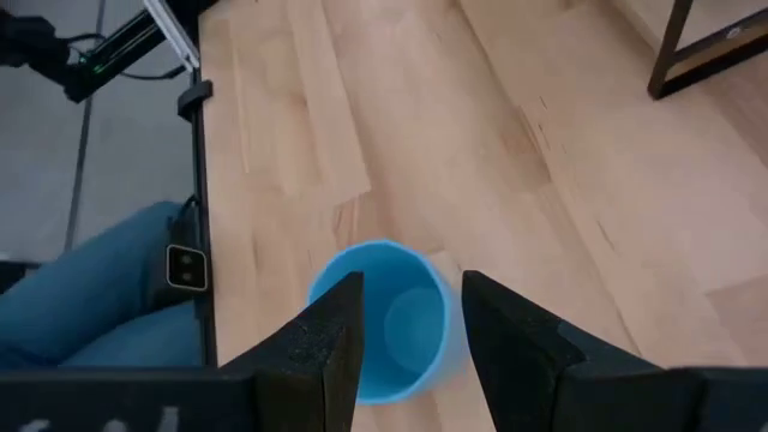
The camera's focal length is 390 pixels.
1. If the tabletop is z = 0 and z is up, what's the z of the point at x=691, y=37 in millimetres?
45
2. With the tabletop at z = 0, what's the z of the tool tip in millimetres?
187
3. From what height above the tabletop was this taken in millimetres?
290
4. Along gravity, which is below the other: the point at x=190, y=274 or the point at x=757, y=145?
point at x=757, y=145
